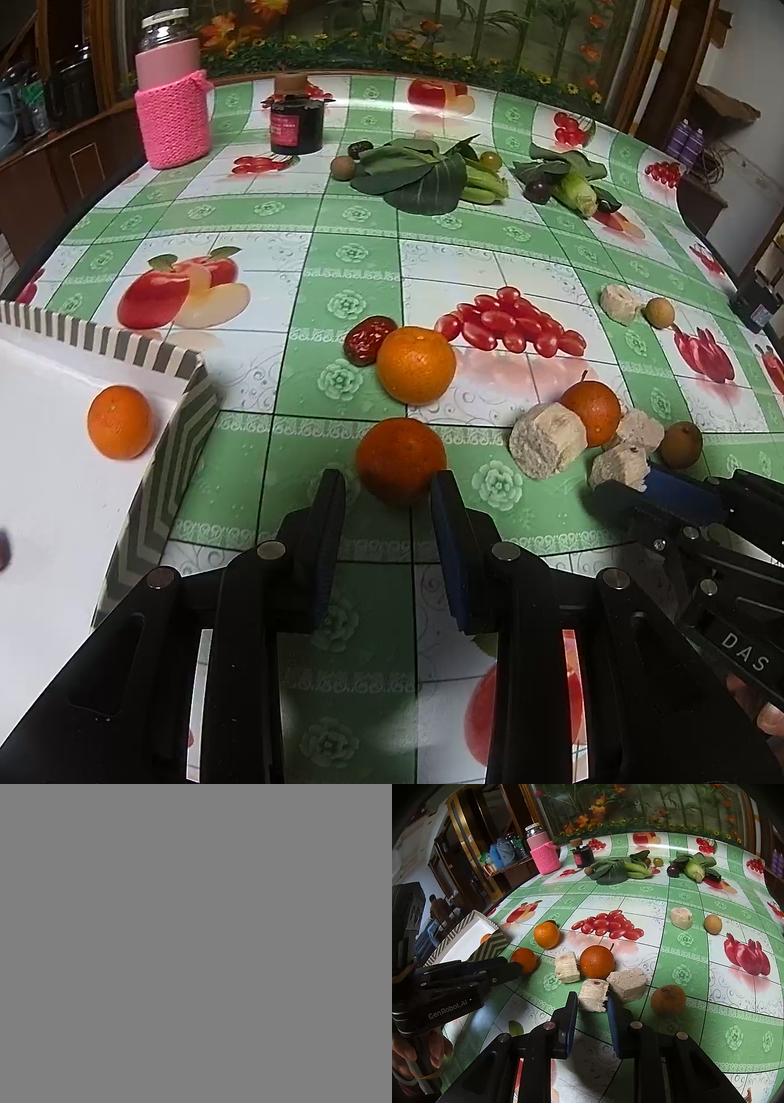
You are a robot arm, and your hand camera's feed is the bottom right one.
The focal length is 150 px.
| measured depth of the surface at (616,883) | 263 millimetres |
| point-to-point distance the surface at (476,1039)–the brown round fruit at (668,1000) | 212 millimetres |
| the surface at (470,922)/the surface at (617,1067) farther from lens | the surface at (470,922) |
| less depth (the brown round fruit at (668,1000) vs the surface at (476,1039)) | the brown round fruit at (668,1000) |
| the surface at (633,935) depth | 171 millimetres |
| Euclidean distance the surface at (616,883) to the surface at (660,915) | 129 millimetres |
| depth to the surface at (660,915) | 180 millimetres |
